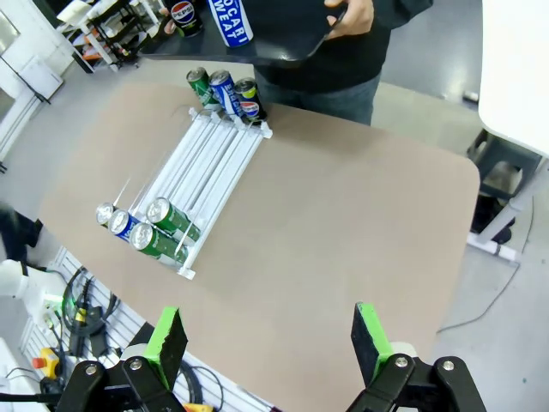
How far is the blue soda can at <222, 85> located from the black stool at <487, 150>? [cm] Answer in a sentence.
The direct distance between the blue soda can at <222, 85> and the black stool at <487, 150> works out to 117.1 cm.
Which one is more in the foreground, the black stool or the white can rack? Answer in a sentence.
Looking at the black stool and the white can rack, what sits nearer the lens is the white can rack.
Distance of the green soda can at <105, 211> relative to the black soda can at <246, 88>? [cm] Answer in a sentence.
As the crow flies, the black soda can at <246, 88> to the green soda can at <105, 211> is 39.9 cm.
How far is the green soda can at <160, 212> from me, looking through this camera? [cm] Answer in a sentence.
The distance between the lens and the green soda can at <160, 212> is 52.3 cm.
